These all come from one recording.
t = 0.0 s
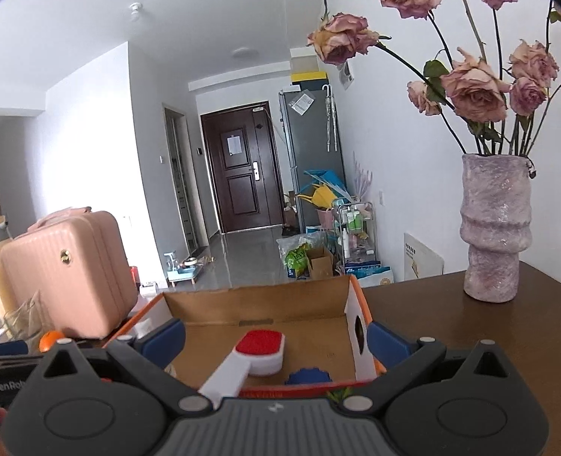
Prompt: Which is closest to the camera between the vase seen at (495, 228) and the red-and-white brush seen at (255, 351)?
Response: Between the vase seen at (495, 228) and the red-and-white brush seen at (255, 351), the one more in the foreground is the red-and-white brush.

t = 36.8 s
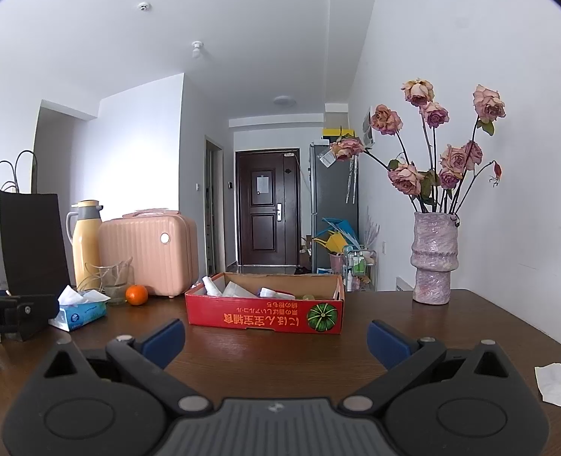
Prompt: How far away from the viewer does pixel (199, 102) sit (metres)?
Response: Pixel (199, 102) has a depth from the camera of 3.44 m.

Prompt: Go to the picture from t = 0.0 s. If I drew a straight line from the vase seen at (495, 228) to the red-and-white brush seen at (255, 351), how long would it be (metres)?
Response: The distance separating the vase seen at (495, 228) and the red-and-white brush seen at (255, 351) is roughly 0.38 m.

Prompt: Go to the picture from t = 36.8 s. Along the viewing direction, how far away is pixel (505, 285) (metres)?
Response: As far as I can tell, pixel (505, 285) is 0.56 m from the camera.

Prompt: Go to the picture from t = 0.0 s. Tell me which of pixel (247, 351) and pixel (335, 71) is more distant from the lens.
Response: Comparing how far pixel (247, 351) and pixel (335, 71) are from the camera, the farther is pixel (335, 71).

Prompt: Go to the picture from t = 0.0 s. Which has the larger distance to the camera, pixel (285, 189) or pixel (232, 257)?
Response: As for pixel (285, 189) and pixel (232, 257), the farther away is pixel (285, 189).

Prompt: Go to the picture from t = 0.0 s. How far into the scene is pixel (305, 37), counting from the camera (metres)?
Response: Pixel (305, 37) is at a depth of 2.85 m.

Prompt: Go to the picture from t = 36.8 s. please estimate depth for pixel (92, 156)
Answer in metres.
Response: Pixel (92, 156) appears at a camera distance of 3.05 m.

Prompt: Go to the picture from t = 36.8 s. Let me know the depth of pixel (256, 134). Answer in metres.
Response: The range from the camera to pixel (256, 134) is 5.02 m.

